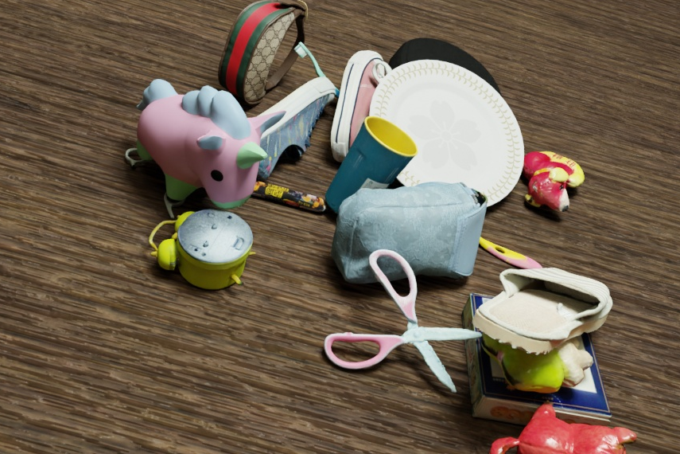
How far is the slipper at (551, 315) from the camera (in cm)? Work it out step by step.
Edge pixels: (475, 311), (610, 310)
True size across the line of sight: about 14.6 cm
Apparent size = sqrt((610 - 475)^2 + (311 - 310)^2) = 135 px
Focal length: about 730 px
Distance = focal length * true size / apparent size = 730 * 14.6 / 135 = 78.9 cm
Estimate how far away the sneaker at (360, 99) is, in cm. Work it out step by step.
Edge pixels: (381, 55), (332, 153)
True size across the line of sight: about 16.3 cm
Apparent size = sqrt((381 - 332)^2 + (153 - 55)^2) = 110 px
Distance = focal length * true size / apparent size = 730 * 16.3 / 110 = 108.2 cm
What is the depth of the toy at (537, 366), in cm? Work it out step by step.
Edge pixels: (488, 354), (592, 357)
True size across the line of sight: about 11.0 cm
Apparent size = sqrt((592 - 488)^2 + (357 - 354)^2) = 104 px
Distance = focal length * true size / apparent size = 730 * 11.0 / 104 = 77.2 cm
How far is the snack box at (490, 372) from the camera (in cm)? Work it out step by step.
Edge pixels: (465, 358), (597, 358)
True size across the line of sight: about 14.7 cm
Apparent size = 597 - 465 = 132 px
Distance = focal length * true size / apparent size = 730 * 14.7 / 132 = 81.3 cm
